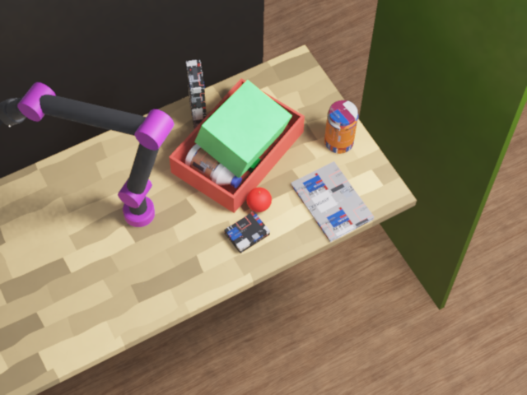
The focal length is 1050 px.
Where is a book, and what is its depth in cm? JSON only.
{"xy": [332, 201], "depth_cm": 261.2}
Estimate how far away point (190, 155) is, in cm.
261.1
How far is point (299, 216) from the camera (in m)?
2.60
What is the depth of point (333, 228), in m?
2.57
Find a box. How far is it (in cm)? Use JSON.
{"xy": [247, 232], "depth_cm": 255.1}
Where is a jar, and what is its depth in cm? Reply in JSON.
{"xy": [341, 127], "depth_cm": 258.7}
